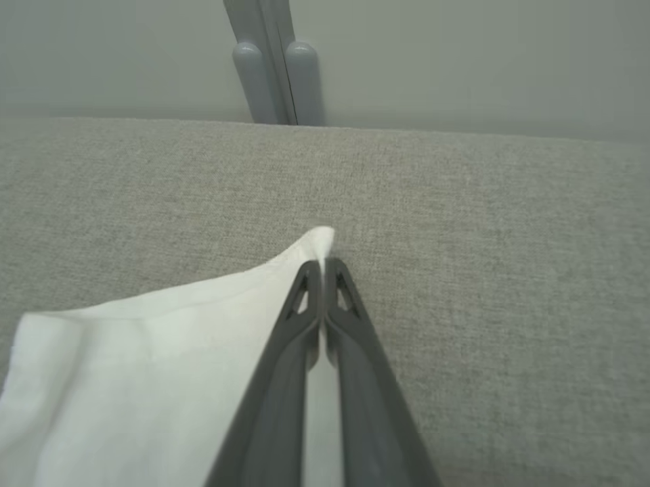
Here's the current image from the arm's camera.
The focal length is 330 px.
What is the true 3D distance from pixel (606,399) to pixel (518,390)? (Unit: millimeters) I get 30 mm.
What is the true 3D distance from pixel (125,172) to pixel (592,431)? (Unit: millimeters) I get 233 mm.
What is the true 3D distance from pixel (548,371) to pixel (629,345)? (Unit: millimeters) I get 34 mm.
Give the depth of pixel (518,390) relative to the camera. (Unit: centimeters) 11.8 cm, roughly.
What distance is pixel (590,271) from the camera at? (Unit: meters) Its depth is about 0.141 m.
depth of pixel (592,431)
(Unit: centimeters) Its depth is about 11.1 cm.
